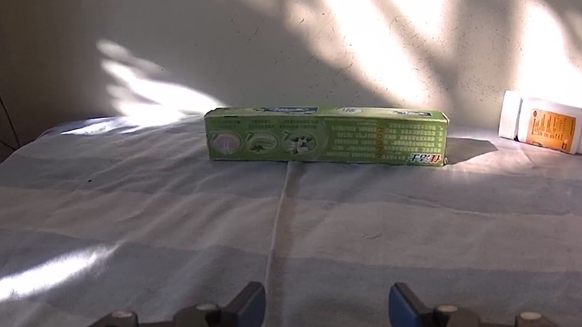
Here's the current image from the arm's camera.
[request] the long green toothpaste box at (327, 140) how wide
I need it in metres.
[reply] approximately 0.043 m
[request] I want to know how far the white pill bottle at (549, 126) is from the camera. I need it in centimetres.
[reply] approximately 32.7 cm
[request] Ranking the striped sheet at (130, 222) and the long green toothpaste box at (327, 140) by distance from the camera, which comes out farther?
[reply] the long green toothpaste box
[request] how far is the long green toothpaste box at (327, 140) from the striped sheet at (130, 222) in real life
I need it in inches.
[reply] approximately 6.4 in
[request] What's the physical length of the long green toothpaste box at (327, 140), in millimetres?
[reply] approximately 198 mm
